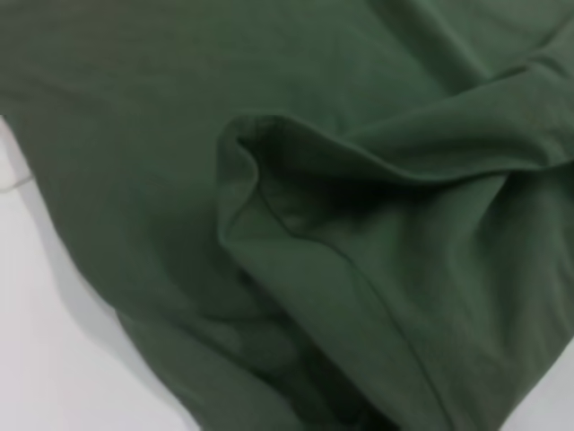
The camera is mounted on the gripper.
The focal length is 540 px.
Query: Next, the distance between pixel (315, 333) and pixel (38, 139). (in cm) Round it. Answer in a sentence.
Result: A straight line from pixel (315, 333) to pixel (38, 139) would be 20 centimetres long.
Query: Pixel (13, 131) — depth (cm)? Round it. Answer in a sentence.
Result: The distance from the camera to pixel (13, 131) is 32 centimetres.
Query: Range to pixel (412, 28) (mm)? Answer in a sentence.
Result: Pixel (412, 28) has a depth from the camera of 351 millimetres.
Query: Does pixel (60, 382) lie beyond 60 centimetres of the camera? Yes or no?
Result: no
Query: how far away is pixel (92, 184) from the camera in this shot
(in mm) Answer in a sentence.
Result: The distance between the lens and pixel (92, 184) is 294 millimetres.
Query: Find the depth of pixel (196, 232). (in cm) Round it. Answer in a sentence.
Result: The range from the camera to pixel (196, 232) is 27 centimetres.
